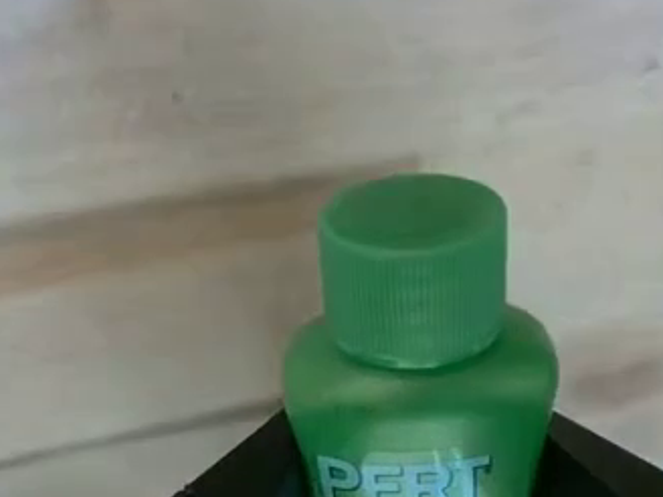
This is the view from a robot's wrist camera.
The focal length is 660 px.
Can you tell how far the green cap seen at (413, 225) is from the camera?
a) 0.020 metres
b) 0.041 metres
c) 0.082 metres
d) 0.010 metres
c)

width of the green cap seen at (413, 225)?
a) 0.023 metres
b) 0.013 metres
a)

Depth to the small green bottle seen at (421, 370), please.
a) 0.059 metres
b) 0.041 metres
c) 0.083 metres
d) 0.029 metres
c)

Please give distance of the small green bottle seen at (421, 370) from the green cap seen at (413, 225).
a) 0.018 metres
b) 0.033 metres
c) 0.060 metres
a)

